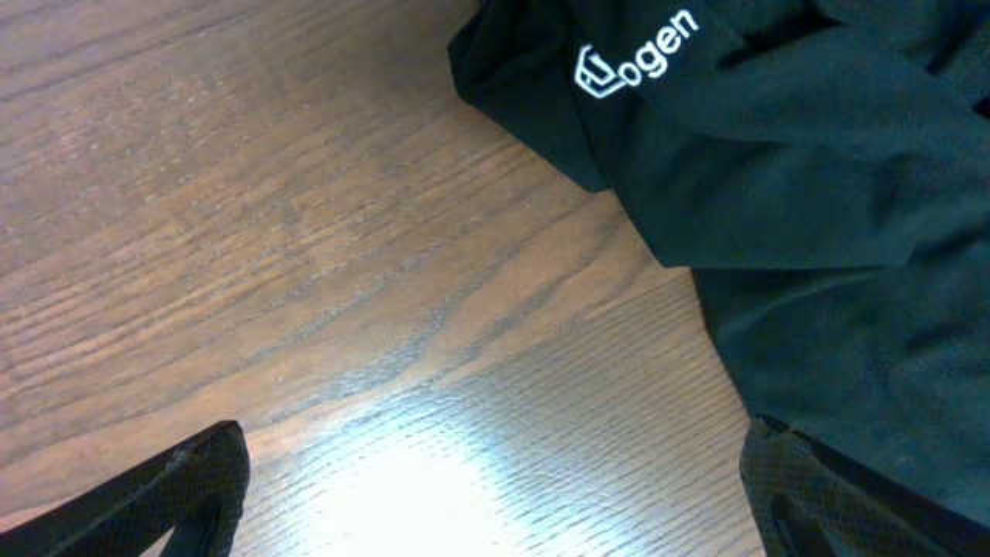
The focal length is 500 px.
### Approach-axis distance from fingertips to the white logo, please. A rough figure will do. Reply in plain English.
Projected onto the approach axis, the distance from the fingertips to the white logo comes to 0.14 m.

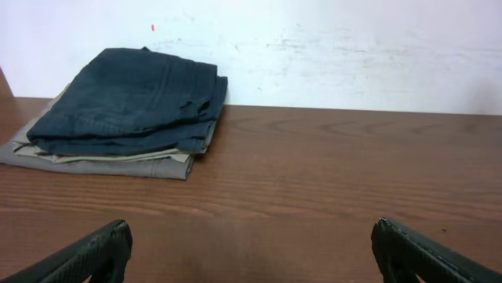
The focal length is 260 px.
### Approach-axis distance from fingertips to the navy fabric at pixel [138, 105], please. A rough figure will do. Reply in plain English.
Projected onto the approach axis, the distance from the fingertips to the navy fabric comes to 0.32 m.

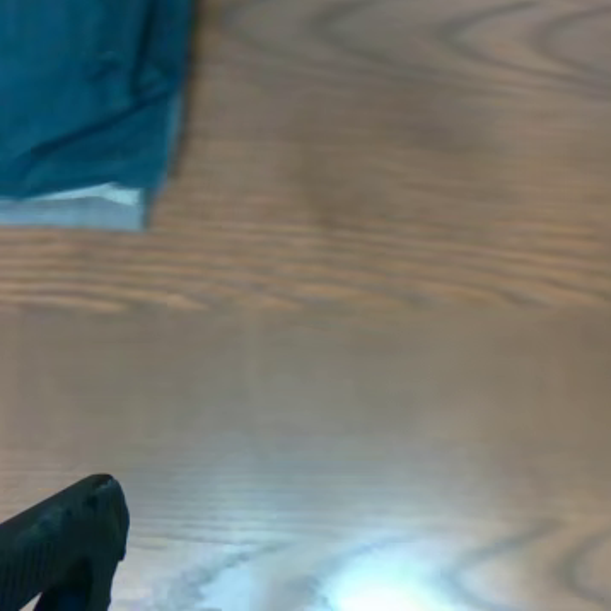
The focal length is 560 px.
### Approach-axis distance from fingertips to the denim, please. A rough figure will do. Reply in plain English.
Projected onto the approach axis, the distance from the fingertips to the denim comes to 0.33 m.

